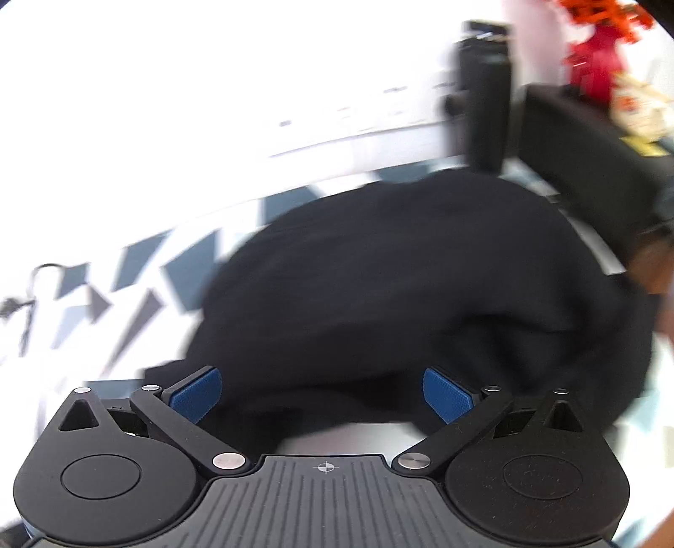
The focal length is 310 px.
### I'd like to know the distance between the black bottle near column 485, row 97 and point column 401, row 40. I need it in cm.
14.3 centimeters

### Tell me how far into the scene point column 401, row 40 sits, measured from the camera. I need it in cm.
33.0 centimeters

### how much deeper in the frame is point column 126, row 221 than point column 158, row 292
I need it in cm.
7.0 centimeters

### How far into the scene is point column 108, row 223, counting from the camera? I need it in cm.
45.3 centimeters

### Find how much deeper point column 267, row 148 is than the black bottle near column 485, row 97 in this image. I need it in cm.
10.0 centimeters

### Estimate the real-world distance between point column 198, row 219 and point column 108, row 223. I need it in cm.
17.4 centimeters

### Find the depth of point column 246, row 153. I need it in cm.
43.0 centimeters

### how far is it point column 158, row 292 to point column 126, row 221
I need it in cm.
18.4 centimeters

